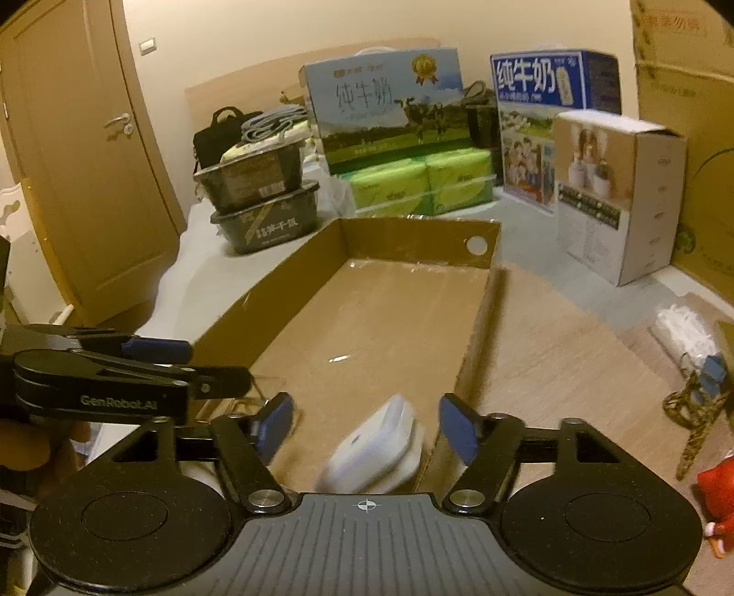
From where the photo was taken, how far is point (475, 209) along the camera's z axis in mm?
553

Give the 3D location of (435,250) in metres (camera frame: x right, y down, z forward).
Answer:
(0.086, -0.083, 0.407)

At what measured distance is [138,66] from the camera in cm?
103.4

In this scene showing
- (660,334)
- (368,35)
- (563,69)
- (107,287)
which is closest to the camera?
(660,334)

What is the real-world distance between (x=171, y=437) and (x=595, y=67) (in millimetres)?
553

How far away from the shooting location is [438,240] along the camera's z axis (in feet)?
1.301

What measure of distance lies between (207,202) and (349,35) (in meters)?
1.106

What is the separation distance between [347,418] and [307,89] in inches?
19.16

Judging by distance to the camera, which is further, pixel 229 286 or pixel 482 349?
pixel 229 286

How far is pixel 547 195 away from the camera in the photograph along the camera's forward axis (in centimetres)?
48.5

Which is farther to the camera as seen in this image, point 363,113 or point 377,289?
point 363,113

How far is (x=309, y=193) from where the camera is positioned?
563 millimetres

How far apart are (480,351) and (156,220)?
5.696 feet

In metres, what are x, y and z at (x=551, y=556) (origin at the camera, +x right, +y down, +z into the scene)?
(0.029, 0.038, 0.039)

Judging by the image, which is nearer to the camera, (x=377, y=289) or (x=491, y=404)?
(x=491, y=404)

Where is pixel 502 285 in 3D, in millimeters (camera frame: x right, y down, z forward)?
(155, -37, 364)

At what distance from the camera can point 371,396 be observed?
0.274m

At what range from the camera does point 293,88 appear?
1196 millimetres

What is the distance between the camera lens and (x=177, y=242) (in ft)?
5.126

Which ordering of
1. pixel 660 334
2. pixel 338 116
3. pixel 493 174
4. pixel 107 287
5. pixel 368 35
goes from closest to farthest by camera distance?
pixel 660 334
pixel 338 116
pixel 493 174
pixel 368 35
pixel 107 287

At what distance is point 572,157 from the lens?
319 millimetres

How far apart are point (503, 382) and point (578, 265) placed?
0.222 meters

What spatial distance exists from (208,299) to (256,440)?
43.6 centimetres
